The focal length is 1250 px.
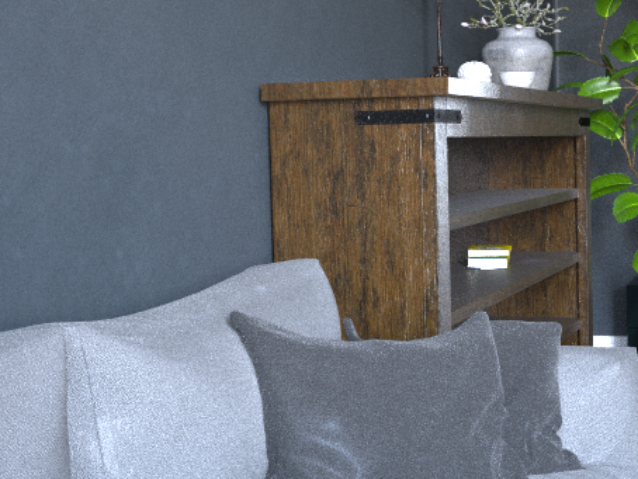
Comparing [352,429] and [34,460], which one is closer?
[34,460]

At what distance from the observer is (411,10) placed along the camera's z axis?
12.9 feet

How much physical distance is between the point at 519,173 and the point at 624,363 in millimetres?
2185

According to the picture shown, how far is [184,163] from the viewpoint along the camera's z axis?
8.57 feet

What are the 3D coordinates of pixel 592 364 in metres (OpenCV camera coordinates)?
(0.54, 0.25, 2.43)

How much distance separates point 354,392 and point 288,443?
13cm

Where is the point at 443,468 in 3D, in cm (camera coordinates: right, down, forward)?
(20, 37, 199)

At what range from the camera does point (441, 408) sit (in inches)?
80.6

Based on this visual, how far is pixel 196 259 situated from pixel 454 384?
781mm

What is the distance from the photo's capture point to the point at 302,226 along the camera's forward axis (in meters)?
2.92

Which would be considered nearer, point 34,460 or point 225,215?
point 34,460

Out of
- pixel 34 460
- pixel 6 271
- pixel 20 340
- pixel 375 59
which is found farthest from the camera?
pixel 375 59

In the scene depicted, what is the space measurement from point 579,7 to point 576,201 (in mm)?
1655

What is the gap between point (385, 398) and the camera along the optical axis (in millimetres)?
2008

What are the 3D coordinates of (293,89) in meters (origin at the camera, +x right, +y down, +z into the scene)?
(-0.06, -0.34, 2.86)

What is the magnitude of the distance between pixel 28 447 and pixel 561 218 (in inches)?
127

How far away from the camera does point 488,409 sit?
6.95 ft

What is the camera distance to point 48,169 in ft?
7.18

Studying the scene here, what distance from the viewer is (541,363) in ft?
7.64

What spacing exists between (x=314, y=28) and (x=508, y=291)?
923mm

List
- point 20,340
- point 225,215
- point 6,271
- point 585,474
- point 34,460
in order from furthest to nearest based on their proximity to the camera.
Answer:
point 225,215
point 585,474
point 6,271
point 20,340
point 34,460

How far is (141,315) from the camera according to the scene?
2077 mm

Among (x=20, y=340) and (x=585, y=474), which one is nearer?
(x=20, y=340)
